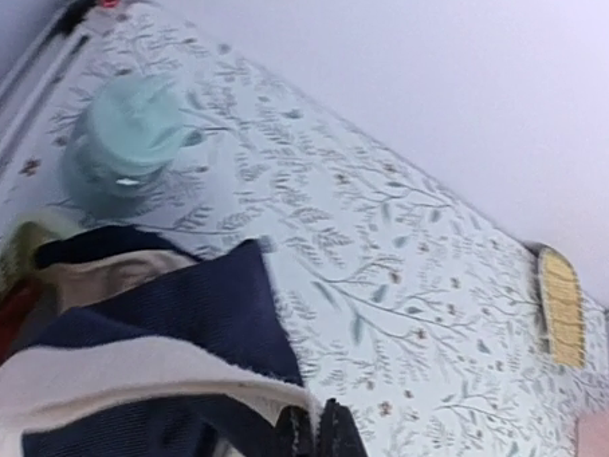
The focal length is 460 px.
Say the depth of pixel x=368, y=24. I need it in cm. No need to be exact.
roughly 43 centimeters
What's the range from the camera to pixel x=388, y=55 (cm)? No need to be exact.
roughly 46 centimeters
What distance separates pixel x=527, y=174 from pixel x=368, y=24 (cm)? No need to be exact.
roughly 32 centimeters
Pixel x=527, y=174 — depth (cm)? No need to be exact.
roughly 59 centimeters
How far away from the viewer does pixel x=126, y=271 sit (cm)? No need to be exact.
roughly 25 centimeters
